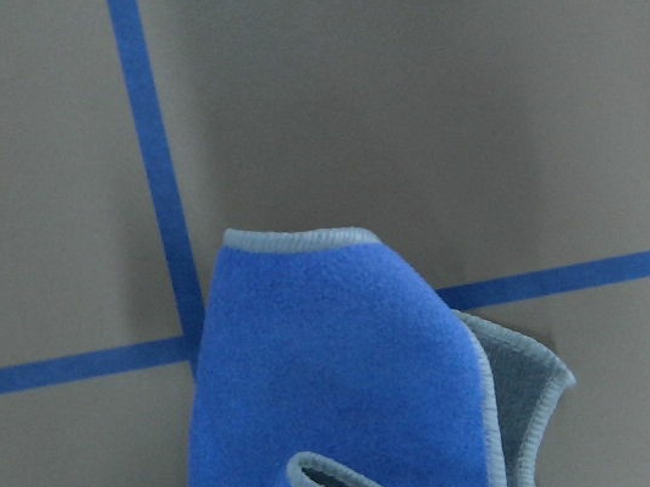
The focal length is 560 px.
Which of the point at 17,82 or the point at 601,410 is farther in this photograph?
the point at 601,410

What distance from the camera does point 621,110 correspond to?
0.204 meters

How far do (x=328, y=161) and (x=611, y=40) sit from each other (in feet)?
0.359

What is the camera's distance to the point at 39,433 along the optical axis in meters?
0.218

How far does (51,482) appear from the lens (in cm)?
22.1

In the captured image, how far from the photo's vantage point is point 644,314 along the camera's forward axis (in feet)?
0.704

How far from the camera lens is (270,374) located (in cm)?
18.9

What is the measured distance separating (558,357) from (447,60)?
0.392 feet

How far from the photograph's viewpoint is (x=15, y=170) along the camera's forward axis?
8.01 inches

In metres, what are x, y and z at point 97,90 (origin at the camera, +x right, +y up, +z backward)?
(-0.080, 0.054, -0.200)

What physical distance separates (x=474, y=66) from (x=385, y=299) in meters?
0.090

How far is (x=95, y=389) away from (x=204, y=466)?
5.3 cm

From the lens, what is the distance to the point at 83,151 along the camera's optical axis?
20.3 cm

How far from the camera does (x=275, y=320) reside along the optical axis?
0.181m

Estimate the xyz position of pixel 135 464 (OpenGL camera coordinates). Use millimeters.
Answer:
(-74, -86, -220)

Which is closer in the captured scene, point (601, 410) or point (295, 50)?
point (295, 50)

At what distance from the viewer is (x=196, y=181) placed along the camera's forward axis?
205 millimetres

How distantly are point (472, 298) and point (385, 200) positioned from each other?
50 mm

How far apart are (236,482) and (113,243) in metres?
0.096

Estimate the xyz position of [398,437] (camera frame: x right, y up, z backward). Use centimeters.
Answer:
(2.5, -6.6, -19.2)
